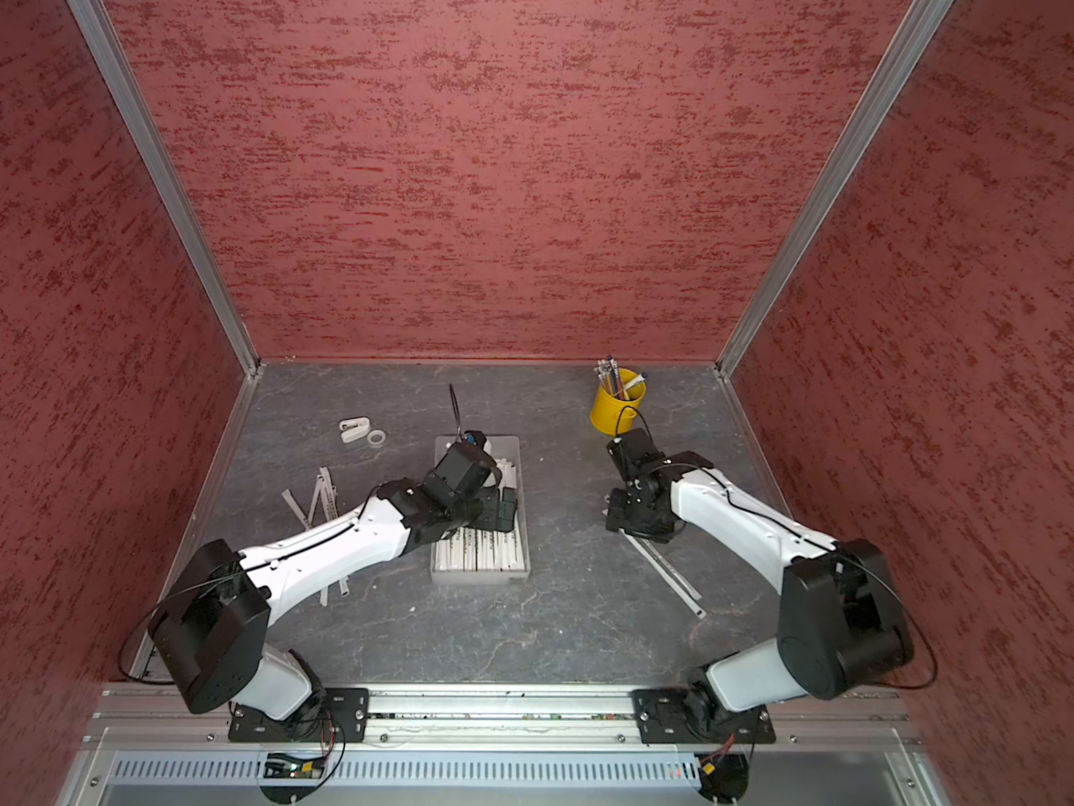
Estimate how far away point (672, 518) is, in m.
0.801
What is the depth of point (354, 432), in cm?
107.8
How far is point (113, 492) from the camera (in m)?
0.789
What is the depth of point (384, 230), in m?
0.993
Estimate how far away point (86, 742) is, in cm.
74.4
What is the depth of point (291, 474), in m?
1.034
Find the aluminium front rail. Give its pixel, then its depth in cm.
(859, 714), 77.5 cm
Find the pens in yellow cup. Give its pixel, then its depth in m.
(606, 370), 0.977 m
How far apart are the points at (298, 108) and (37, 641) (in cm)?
86.3
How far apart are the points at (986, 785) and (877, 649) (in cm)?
45.5
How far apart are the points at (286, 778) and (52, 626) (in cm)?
39.2
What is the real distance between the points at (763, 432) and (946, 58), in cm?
69.8
